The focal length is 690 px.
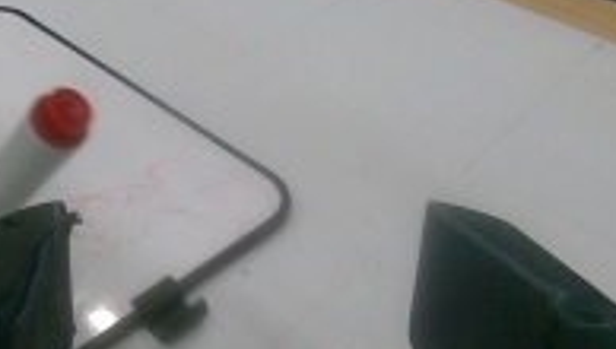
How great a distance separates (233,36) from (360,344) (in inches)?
7.46

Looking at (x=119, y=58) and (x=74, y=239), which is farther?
(x=119, y=58)

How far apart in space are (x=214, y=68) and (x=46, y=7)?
102 mm

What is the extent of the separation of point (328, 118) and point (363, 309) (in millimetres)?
106

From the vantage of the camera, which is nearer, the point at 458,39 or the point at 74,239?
the point at 74,239

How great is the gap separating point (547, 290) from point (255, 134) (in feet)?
0.718

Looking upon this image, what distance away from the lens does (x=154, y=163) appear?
0.264m

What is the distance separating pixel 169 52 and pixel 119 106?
0.056m

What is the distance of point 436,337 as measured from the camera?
10.2 centimetres

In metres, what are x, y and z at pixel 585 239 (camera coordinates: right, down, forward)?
(0.101, 0.025, 0.274)

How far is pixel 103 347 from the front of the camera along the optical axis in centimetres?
19.7

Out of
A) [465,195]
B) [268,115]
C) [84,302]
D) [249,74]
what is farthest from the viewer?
[249,74]

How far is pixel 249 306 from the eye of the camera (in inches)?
8.74

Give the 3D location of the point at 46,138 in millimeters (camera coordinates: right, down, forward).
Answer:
(-48, -7, 121)

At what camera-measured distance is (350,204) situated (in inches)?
10.58

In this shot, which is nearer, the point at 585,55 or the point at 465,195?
the point at 465,195

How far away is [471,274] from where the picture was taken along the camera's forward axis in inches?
3.75

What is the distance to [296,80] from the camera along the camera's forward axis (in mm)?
329

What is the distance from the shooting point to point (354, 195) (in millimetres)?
273

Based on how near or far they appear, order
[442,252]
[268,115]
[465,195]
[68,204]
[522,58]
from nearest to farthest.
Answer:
[442,252], [68,204], [465,195], [268,115], [522,58]

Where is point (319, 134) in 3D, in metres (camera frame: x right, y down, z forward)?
(0.003, -0.016, 0.300)

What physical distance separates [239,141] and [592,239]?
13.8 cm

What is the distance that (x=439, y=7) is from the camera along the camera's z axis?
407 mm
